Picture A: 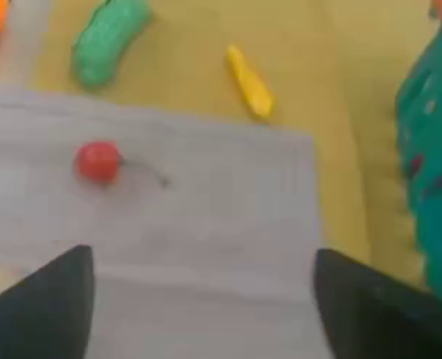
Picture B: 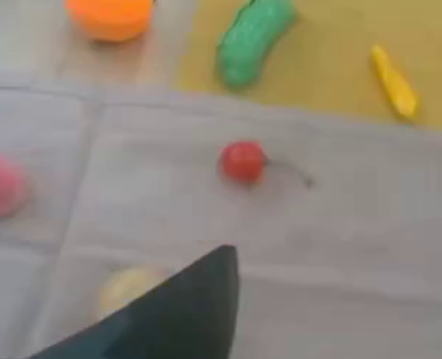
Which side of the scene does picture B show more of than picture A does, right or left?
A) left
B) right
A) left
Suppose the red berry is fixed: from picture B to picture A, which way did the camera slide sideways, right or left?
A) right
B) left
A) right
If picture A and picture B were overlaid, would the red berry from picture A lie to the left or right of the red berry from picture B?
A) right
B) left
B) left
